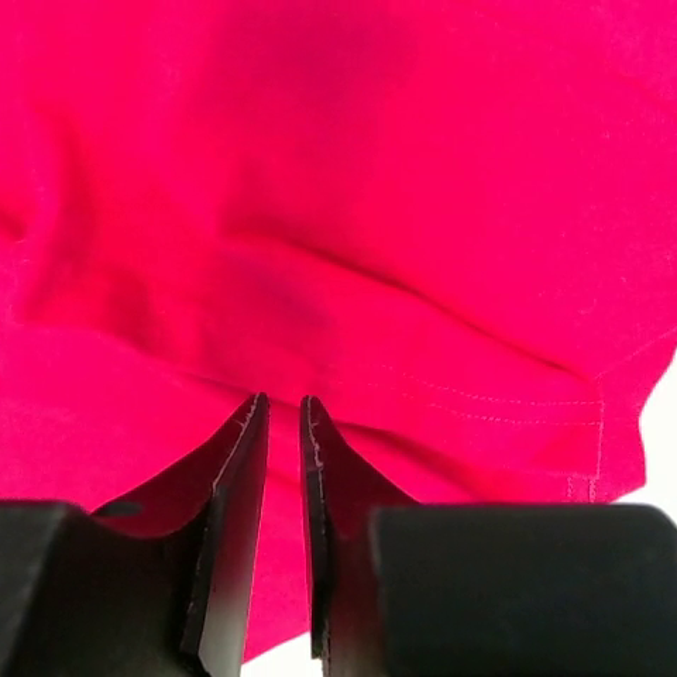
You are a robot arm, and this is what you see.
Tell me which way, left or right, the TCP should go for the red fabric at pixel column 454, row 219.
=> right
how much further does the gripper need to advance to be level with the red fabric
[cm] Leave out the unit.
=> 4.5
